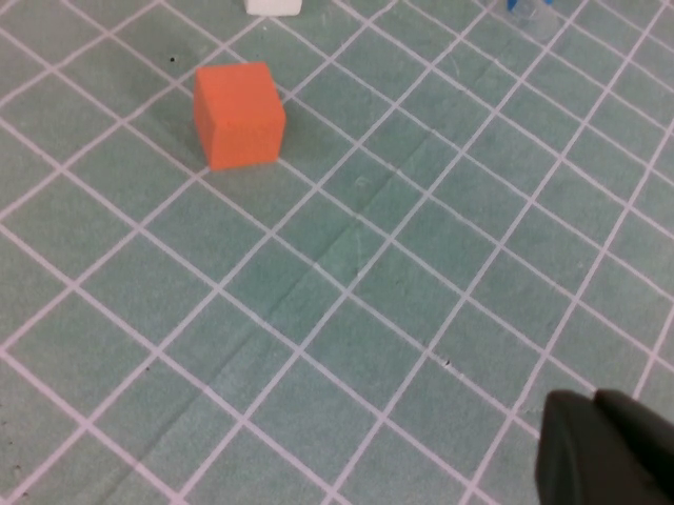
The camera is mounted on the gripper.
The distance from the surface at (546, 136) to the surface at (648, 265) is 9.6 cm.
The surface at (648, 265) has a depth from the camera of 36.2 cm.
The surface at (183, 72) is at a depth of 34.8 cm.
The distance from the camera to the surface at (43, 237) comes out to 28.8 cm.
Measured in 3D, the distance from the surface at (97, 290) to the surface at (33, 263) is 3.0 cm.
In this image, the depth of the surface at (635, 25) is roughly 46.1 cm.
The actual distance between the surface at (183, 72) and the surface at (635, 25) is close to 32.7 cm.
